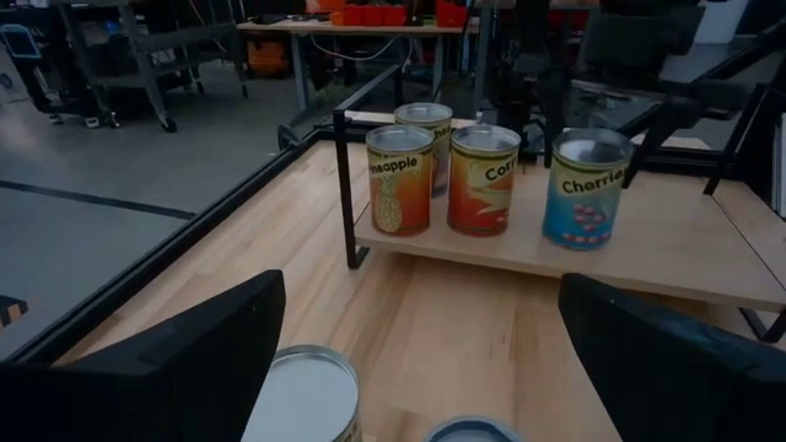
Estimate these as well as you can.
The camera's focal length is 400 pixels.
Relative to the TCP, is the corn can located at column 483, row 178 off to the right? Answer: Yes
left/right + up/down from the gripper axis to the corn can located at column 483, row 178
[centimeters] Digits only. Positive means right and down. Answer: 7, 3
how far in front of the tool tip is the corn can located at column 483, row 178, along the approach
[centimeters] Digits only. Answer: 28
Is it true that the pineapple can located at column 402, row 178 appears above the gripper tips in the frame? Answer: Yes
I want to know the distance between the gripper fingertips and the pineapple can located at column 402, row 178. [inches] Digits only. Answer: 11
